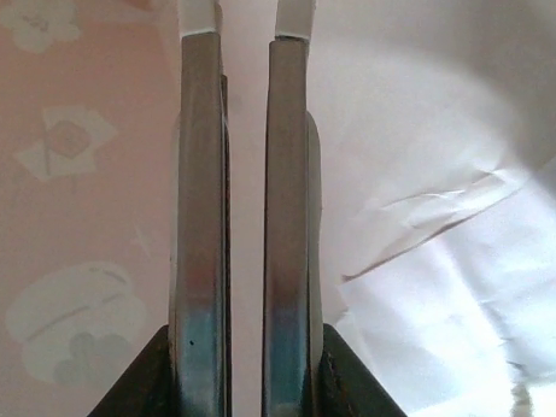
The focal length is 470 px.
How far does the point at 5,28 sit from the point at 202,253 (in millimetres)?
300

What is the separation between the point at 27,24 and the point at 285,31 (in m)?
0.282

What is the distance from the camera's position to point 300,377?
0.072m

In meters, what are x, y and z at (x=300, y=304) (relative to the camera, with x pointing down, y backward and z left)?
(0.015, -0.073, -0.003)

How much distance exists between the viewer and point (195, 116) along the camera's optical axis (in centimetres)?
7.7

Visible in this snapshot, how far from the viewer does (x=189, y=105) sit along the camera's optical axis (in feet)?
0.255

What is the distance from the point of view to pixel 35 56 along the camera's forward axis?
0.952ft

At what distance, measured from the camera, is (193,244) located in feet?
0.244

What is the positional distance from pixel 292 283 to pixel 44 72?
282 millimetres

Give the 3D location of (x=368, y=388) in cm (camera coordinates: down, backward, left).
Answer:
(2.5, -6.9, -1.3)

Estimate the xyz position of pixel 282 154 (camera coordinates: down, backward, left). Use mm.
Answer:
(-9, -77, -1)

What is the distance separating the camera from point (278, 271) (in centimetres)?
7.4

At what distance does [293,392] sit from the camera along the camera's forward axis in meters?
0.070

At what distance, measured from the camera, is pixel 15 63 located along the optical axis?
0.288 metres

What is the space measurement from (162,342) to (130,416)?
17mm

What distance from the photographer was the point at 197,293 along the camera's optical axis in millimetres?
73

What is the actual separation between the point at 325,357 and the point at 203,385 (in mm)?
20

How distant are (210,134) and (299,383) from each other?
1.61 inches
